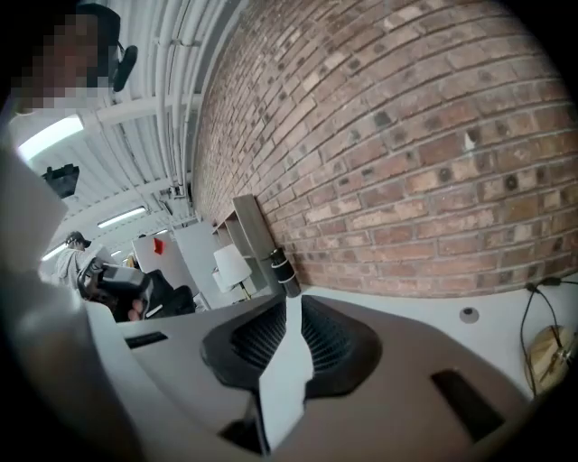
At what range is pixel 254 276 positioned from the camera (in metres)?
0.89

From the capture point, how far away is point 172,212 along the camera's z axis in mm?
3109

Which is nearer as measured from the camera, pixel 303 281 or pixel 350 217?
pixel 350 217

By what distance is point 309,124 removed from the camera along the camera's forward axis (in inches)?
14.68

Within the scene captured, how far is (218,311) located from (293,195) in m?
0.51

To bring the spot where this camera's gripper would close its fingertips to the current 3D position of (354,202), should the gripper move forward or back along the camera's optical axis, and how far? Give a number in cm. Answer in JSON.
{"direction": "forward", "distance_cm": 26.9}

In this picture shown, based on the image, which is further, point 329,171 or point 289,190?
point 289,190

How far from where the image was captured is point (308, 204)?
1.655 feet

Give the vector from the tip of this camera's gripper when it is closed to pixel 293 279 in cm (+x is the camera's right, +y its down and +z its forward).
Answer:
(1.9, 18.5, 52.6)

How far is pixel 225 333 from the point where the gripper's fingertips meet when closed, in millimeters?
59

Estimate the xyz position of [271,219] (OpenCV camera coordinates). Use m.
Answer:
(-0.108, -0.054, 0.726)

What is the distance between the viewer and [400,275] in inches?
13.29

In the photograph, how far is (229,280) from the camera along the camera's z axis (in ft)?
1.91

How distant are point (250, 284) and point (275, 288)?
42.1 cm

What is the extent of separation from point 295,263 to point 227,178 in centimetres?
82.9

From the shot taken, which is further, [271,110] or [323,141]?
[271,110]

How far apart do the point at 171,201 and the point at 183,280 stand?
2.71m

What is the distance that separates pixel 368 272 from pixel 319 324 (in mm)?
424

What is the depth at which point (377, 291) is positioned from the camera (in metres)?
0.41

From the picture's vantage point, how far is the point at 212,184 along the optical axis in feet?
4.33

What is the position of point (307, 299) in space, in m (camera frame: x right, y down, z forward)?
(0.012, 0.053, 0.097)

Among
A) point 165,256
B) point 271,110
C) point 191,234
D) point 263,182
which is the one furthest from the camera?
point 191,234

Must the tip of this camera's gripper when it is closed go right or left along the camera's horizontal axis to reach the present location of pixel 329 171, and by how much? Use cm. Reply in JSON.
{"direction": "right", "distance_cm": 12.3}

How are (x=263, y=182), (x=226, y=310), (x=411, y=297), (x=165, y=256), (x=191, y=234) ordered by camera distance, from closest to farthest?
1. (x=226, y=310)
2. (x=411, y=297)
3. (x=263, y=182)
4. (x=165, y=256)
5. (x=191, y=234)

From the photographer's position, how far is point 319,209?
0.48 m

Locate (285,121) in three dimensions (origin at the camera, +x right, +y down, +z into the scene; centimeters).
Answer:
(-2.1, -40.0, 42.5)

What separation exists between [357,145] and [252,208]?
0.58 meters
